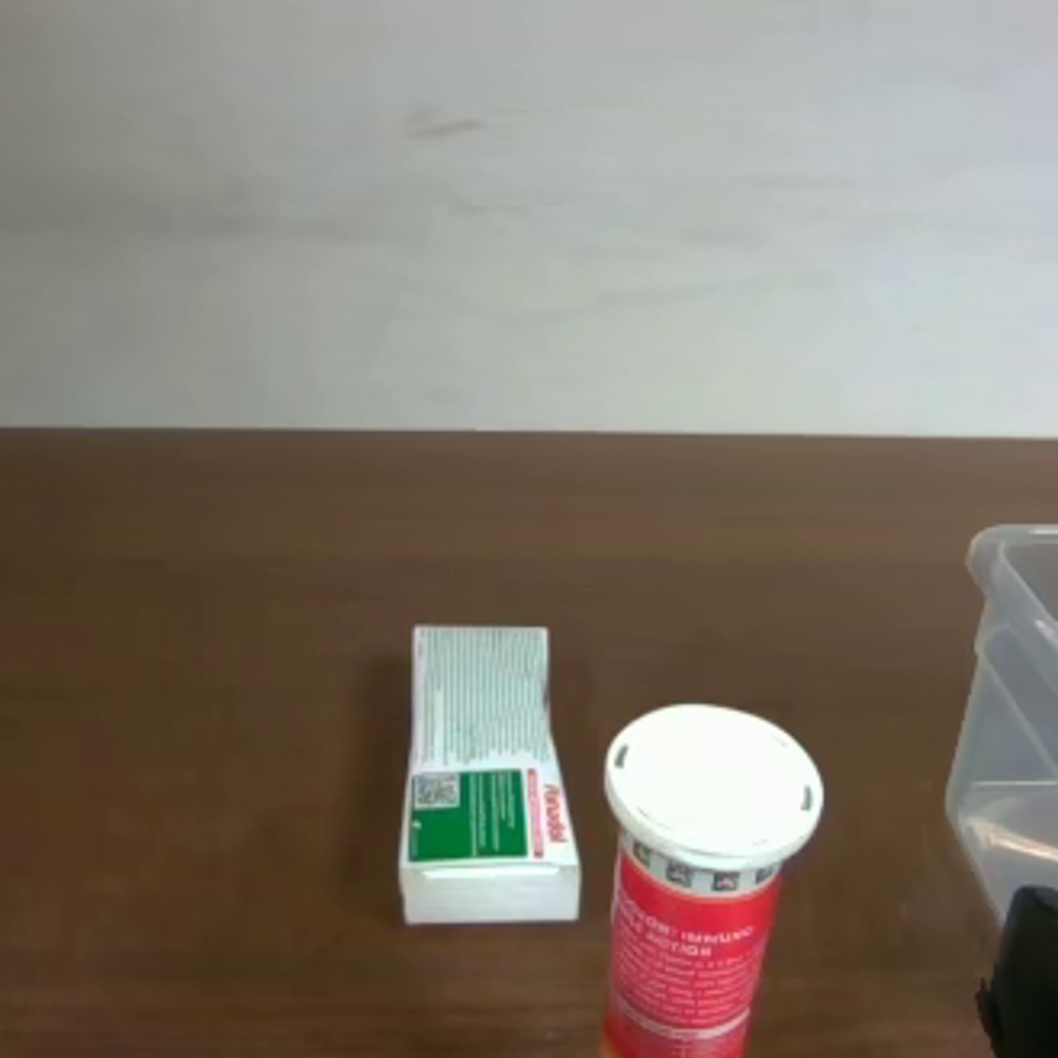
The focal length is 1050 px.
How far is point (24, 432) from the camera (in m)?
0.621
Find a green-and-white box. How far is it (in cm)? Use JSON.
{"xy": [490, 863], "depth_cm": 29.4}
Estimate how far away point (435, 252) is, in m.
0.573
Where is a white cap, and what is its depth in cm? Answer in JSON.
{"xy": [712, 783], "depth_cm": 16.2}
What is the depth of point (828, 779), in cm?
36.6
